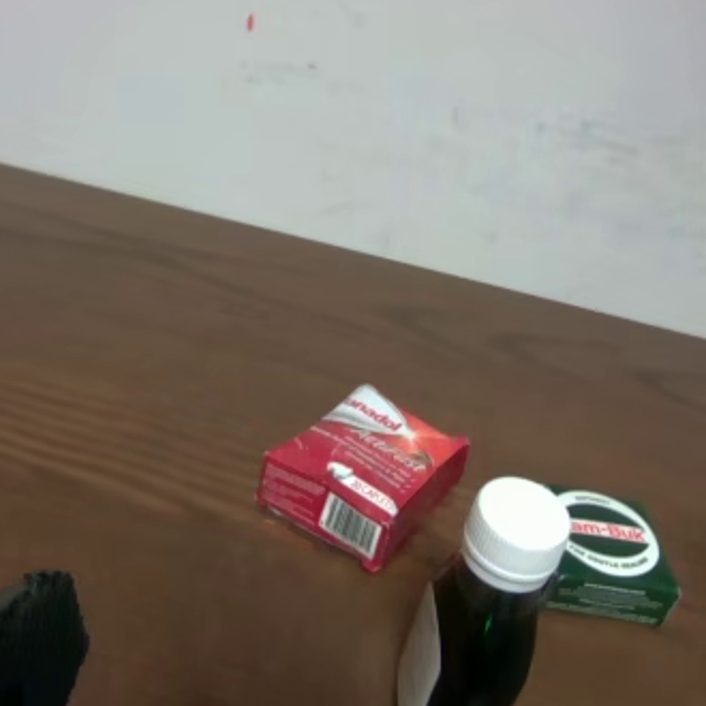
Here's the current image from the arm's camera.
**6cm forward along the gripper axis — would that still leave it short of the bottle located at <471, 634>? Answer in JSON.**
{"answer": true}

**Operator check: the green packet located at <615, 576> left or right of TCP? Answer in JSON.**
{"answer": "right"}

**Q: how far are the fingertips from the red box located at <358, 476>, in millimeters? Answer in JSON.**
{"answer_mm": 224}

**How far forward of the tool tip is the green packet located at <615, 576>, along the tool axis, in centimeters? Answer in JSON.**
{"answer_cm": 16.9}

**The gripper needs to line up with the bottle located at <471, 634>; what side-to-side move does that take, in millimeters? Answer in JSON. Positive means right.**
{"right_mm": 24}

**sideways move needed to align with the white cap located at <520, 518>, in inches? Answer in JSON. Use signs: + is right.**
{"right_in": 1.5}

